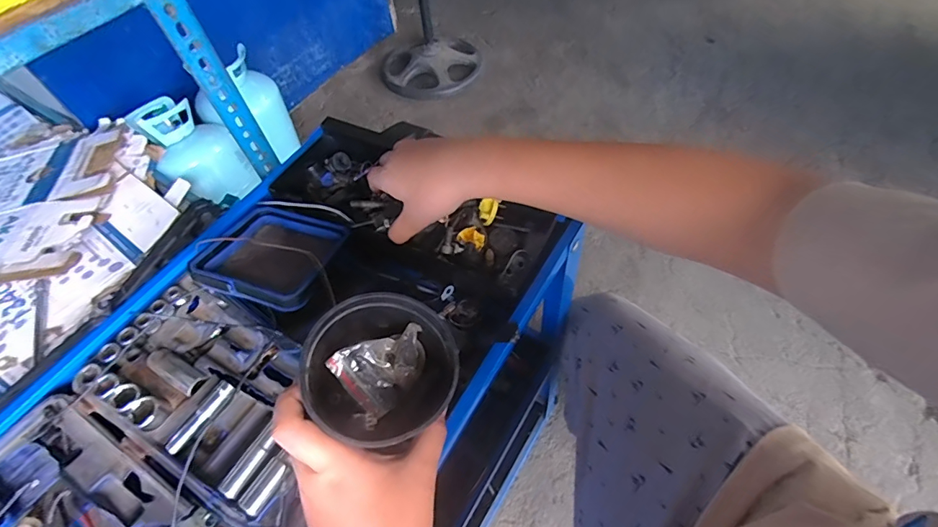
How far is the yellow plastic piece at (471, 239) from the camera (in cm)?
45.3
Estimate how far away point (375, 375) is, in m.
0.334
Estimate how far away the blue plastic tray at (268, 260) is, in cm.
44.6
